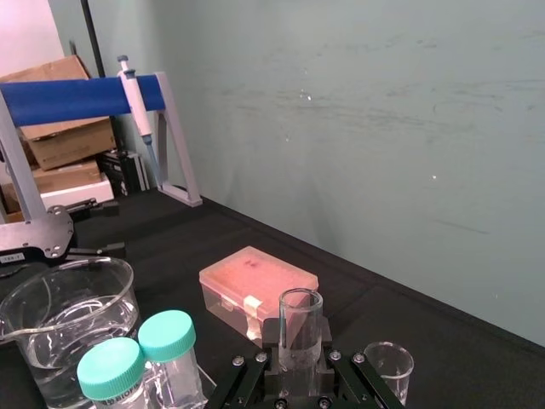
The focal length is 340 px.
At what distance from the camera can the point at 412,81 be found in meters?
0.620

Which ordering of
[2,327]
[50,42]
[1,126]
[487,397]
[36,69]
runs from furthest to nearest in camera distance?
[50,42] → [36,69] → [1,126] → [487,397] → [2,327]

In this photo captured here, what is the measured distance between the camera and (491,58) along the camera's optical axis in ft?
1.709

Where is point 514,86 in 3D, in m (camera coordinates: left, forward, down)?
(-0.367, 0.510, -0.190)

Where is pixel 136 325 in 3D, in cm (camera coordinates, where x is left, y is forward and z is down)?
(11.8, 28.2, 9.8)

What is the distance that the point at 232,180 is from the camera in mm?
1188

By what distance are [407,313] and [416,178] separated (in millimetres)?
365

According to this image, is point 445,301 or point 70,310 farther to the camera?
point 445,301

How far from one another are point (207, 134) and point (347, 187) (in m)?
0.622

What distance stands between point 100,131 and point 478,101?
5.643 ft

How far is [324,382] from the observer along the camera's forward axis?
145 mm

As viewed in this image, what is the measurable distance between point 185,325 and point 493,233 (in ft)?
1.941

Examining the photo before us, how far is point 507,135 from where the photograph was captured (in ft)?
1.762

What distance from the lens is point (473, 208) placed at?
61.2 cm

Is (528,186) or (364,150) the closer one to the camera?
(528,186)

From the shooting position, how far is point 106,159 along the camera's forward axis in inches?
68.46

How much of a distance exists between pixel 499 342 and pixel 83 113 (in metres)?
0.689

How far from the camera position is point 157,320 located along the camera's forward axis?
0.220 metres

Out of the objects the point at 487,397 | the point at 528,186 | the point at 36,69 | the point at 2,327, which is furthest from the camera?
the point at 36,69

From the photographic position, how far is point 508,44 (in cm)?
50.1

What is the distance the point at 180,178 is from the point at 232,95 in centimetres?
59.1

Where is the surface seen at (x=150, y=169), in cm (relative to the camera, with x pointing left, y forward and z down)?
(65.4, 174.2, -21.2)

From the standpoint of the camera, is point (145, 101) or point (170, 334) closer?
point (170, 334)
